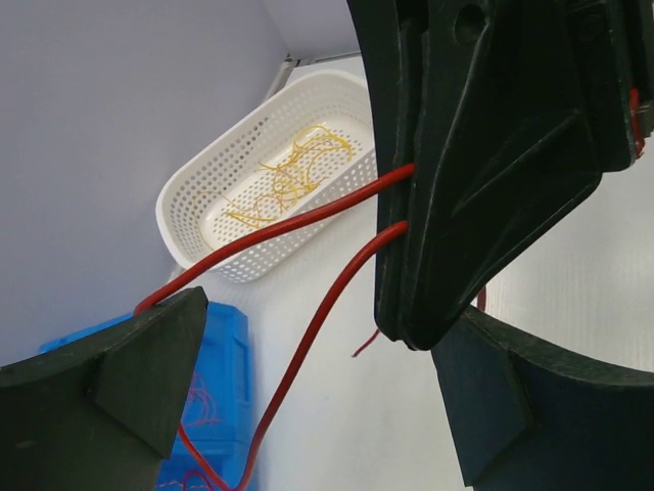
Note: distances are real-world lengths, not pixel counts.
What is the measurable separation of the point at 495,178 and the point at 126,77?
605 millimetres

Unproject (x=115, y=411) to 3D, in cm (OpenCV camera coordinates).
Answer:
(-4.8, 3.6, 8.8)

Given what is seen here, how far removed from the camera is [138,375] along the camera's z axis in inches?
3.87

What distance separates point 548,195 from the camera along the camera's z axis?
121mm

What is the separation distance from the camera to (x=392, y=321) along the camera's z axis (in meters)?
0.112

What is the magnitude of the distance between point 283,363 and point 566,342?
301mm

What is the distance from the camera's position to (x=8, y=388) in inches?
2.38

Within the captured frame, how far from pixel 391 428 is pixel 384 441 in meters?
0.014

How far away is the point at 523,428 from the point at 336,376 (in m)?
0.383

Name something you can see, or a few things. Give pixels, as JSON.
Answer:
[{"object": "red cable", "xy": [308, 215]}]

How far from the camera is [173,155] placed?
2.099ft

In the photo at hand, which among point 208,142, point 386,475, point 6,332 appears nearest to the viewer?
point 386,475

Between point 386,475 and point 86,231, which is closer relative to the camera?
point 386,475

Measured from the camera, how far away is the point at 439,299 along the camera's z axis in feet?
0.352

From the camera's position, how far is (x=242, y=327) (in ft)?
1.570

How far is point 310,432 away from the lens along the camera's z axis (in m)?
0.420

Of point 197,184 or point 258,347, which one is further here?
point 197,184

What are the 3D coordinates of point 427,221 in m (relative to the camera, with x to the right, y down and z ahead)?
(0.025, -0.008, 0.102)
